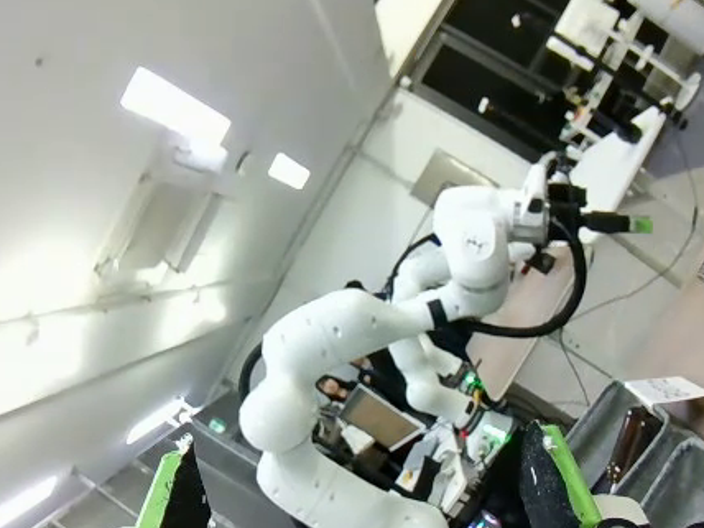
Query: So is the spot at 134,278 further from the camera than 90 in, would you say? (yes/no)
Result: yes
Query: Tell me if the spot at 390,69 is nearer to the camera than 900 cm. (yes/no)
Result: yes
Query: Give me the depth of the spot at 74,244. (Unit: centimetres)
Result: 248.6 cm
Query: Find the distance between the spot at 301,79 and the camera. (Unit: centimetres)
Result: 392.6 cm
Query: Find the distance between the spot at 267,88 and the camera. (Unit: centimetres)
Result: 352.0 cm
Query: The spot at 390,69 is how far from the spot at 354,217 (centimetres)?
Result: 150.8 cm
